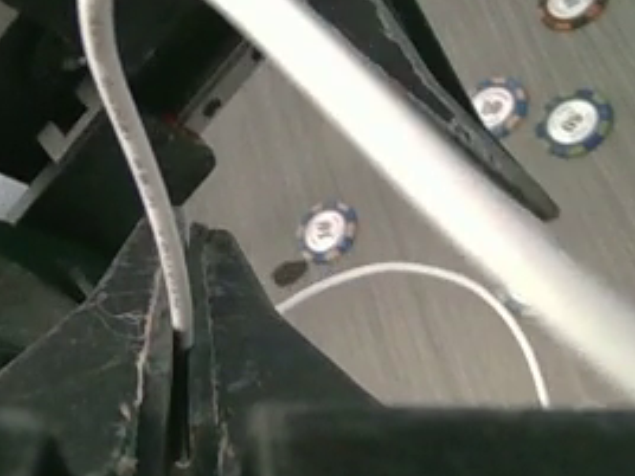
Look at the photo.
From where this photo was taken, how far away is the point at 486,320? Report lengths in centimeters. It's roughly 53.8cm from the lens.
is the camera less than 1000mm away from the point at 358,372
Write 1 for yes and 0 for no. 1
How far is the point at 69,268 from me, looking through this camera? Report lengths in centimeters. Maybe 22.8cm.
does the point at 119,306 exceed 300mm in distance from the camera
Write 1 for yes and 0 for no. 0
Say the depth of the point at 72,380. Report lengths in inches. Maybe 3.4in.
